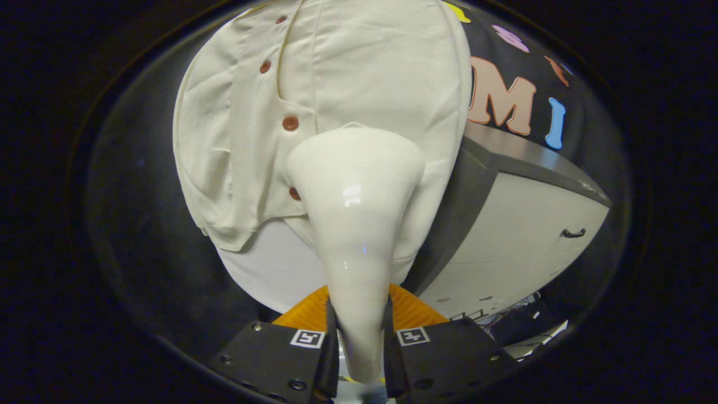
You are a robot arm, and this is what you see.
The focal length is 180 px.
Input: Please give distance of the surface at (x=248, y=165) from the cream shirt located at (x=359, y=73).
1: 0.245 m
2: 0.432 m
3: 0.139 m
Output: 3: 0.139 m
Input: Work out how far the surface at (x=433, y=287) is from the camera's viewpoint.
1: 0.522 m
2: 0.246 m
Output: 2: 0.246 m
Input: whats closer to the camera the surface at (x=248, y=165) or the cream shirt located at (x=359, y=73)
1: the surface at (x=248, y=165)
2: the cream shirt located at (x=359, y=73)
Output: 2: the cream shirt located at (x=359, y=73)
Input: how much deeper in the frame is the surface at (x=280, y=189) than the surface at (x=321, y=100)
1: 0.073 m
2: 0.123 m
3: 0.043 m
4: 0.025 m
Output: 3: 0.043 m
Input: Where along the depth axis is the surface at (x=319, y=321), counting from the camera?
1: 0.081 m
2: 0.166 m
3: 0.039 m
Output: 1: 0.081 m
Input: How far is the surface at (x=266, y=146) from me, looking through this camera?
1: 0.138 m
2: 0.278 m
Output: 1: 0.138 m
